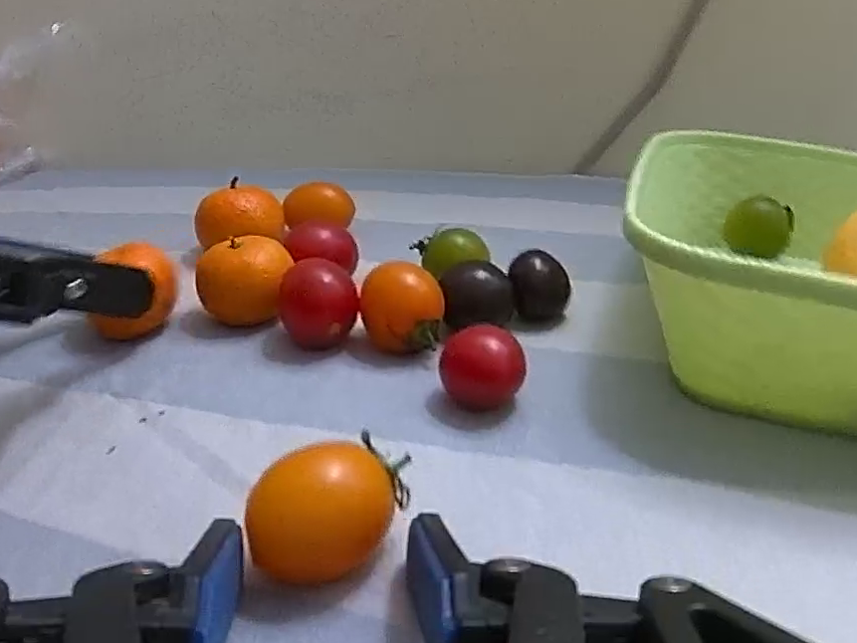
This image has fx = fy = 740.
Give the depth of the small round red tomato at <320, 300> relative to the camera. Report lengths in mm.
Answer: 246 millimeters from the camera.
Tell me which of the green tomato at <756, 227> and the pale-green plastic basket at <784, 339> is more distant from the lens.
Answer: Farther: the green tomato
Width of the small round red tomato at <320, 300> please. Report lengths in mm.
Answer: Around 27 millimeters across.
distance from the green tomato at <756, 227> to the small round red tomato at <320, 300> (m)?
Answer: About 0.189 meters apart.
